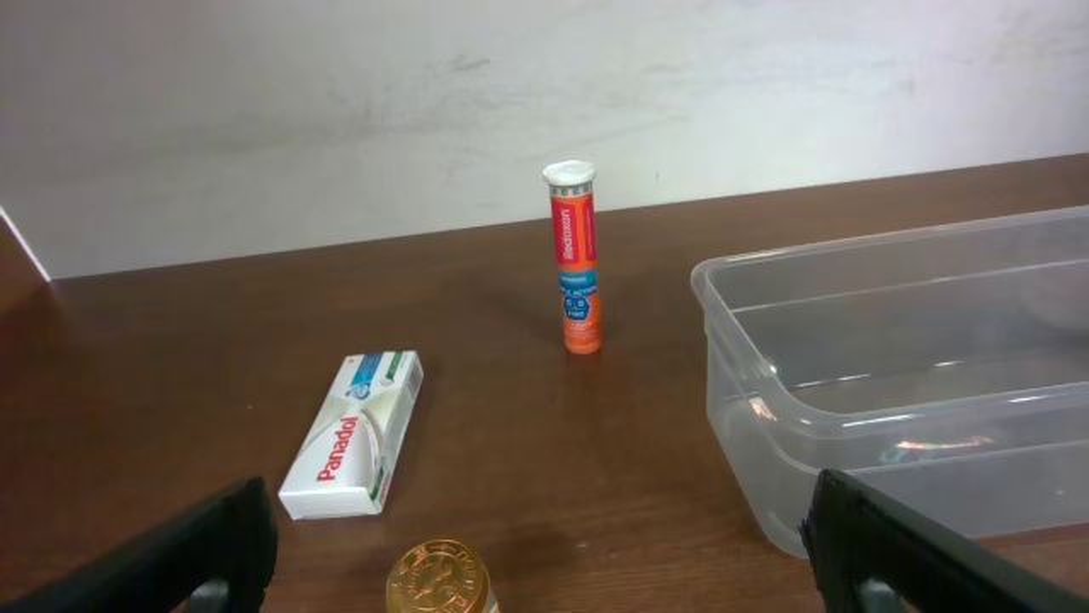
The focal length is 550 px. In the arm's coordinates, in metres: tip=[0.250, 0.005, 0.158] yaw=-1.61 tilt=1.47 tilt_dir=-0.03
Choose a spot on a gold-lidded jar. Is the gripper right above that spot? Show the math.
Gold-lidded jar: pixel (439, 581)
Spot straight below the gripper: below the picture
Error right in the picture ≈ -0.051 m
Error up in the picture ≈ 0.060 m
Picture right, in the arm's axes = (cos(yaw), sin(yaw)) = (cos(-1.61), sin(-1.61)) = (-0.039, -0.999)
Picture up, in the arm's axes = (-sin(yaw), cos(yaw)) = (0.999, -0.039)
Move = error right × picture right + error up × picture up = -0.051 × (-0.039, -0.999) + 0.060 × (0.999, -0.039) = (0.062, 0.049) m
New position = tip + move = (0.250, 0.005) + (0.062, 0.049) = (0.312, 0.054) m
Distance to move = √(0.062² + 0.049²) = 0.079 m
Lined up (within 0.02 m)? 0.079 ≥ 0.02, so no
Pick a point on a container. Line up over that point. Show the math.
Container: pixel (897, 341)
Spot straight below the gripper: below the picture
Error right in the picture ≈ 0.205 m
Error up in the picture ≈ 0.214 m
Picture right, in the arm's axes = (cos(yaw), sin(yaw)) = (cos(-1.61), sin(-1.61)) = (-0.039, -0.999)
Picture up, in the arm's axes = (-sin(yaw), cos(yaw)) = (0.999, -0.039)
Move = error right × picture right + error up × picture up = 0.205 × (-0.039, -0.999) + 0.214 × (0.999, -0.039) = (0.206, -0.213) m
New position = tip + move = (0.250, 0.005) + (0.206, -0.213) = (0.456, -0.208) m
Distance to move = √(0.206² + (-0.213)²) = 0.296 m
Lined up to begin with (within 0.02 m)? 0.296 ≥ 0.02, so no
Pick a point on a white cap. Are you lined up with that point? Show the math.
White cap: pixel (569, 172)
Spot straight below the gripper: below the picture
Error right in the picture ≈ 0.011 m
Error up in the picture ≈ 0.270 m
Picture right, in the arm's axes = (cos(yaw), sin(yaw)) = (cos(-1.61), sin(-1.61)) = (-0.039, -0.999)
Picture up, in the arm's axes = (-sin(yaw), cos(yaw)) = (0.999, -0.039)
Move = error right × picture right + error up × picture up = 0.011 × (-0.039, -0.999) + 0.270 × (0.999, -0.039) = (0.269, -0.022) m
New position = tip + move = (0.250, 0.005) + (0.269, -0.022) = (0.519, -0.017) m
Distance to move = √(0.269² + (-0.022)²) = 0.270 m
Lined up (within 0.02 m)? 0.270 ≥ 0.02, so no
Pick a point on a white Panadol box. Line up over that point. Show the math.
White Panadol box: pixel (334, 486)
Spot straight below the gripper: below the picture
Error right in the picture ≈ -0.126 m
Error up in the picture ≈ 0.135 m
Picture right, in the arm's axes = (cos(yaw), sin(yaw)) = (cos(-1.61), sin(-1.61)) = (-0.039, -0.999)
Picture up, in the arm's axes = (-sin(yaw), cos(yaw)) = (0.999, -0.039)
Move = error right × picture right + error up × picture up = -0.126 × (-0.039, -0.999) + 0.135 × (0.999, -0.039) = (0.140, 0.121) m
New position = tip + move = (0.250, 0.005) + (0.140, 0.121) = (0.390, 0.126) m
Distance to move = √(0.140² + 0.121²) = 0.185 m
Lined up to begin with (within 0.02 m)? 0.185 ≥ 0.02, so no
